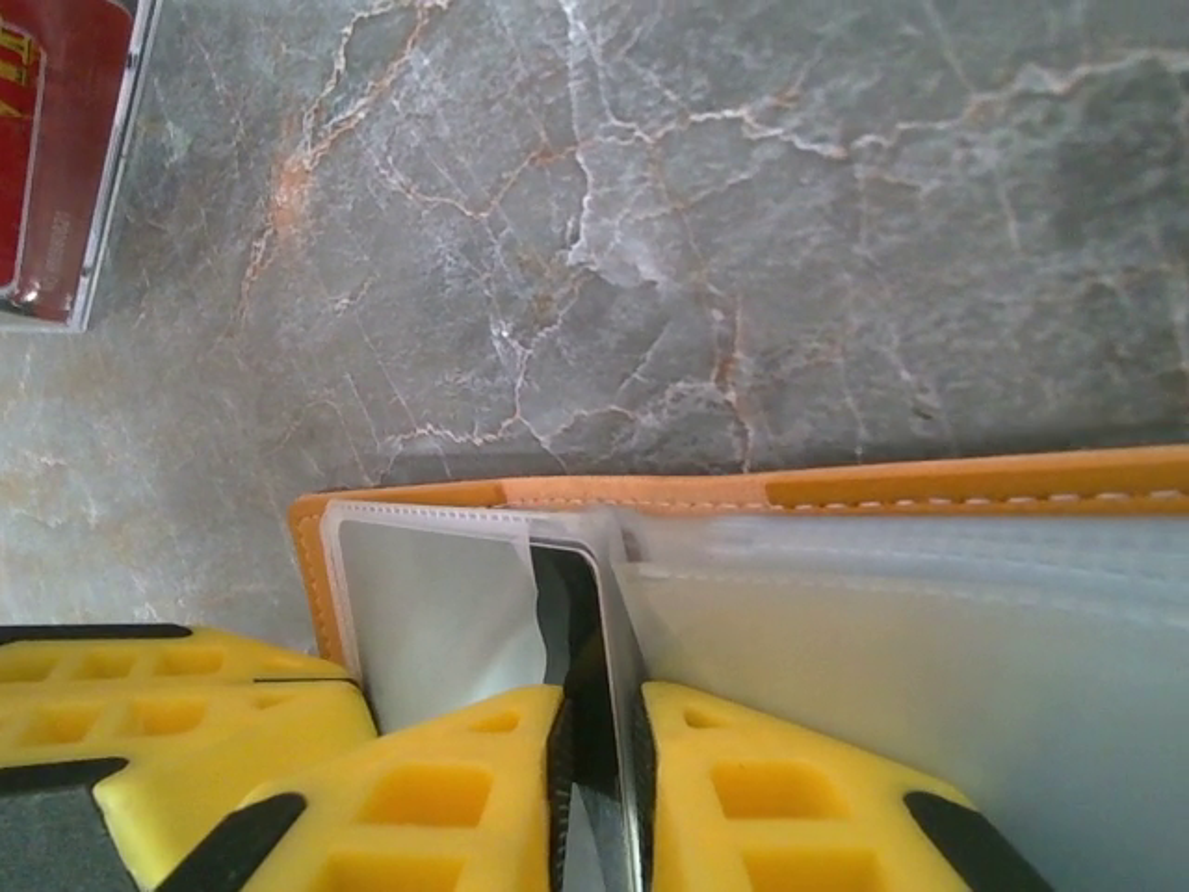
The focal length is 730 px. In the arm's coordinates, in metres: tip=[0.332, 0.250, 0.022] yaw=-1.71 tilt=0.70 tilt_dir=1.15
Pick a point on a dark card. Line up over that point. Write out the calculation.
Dark card: pixel (563, 604)
Spot straight below the gripper: (604, 713)
Gap right in the picture ≈ -0.005 m
Gap up in the picture ≈ 0.014 m
Picture right, in the arm's axes = (cos(yaw), sin(yaw)) = (cos(-1.71), sin(-1.71)) = (-0.139, -0.990)
Picture up, in the arm's axes = (-sin(yaw), cos(yaw)) = (0.990, -0.139)
Move = gap right × picture right + gap up × picture up = -0.005 × (-0.139, -0.990) + 0.014 × (0.990, -0.139) = (0.015, 0.003) m
New position = tip + move = (0.332, 0.250) + (0.015, 0.003) = (0.347, 0.253) m
Distance to move = √(0.015² + 0.003²) = 0.015 m
Already lined up (within 0.02 m)? 0.015 < 0.02, so yes
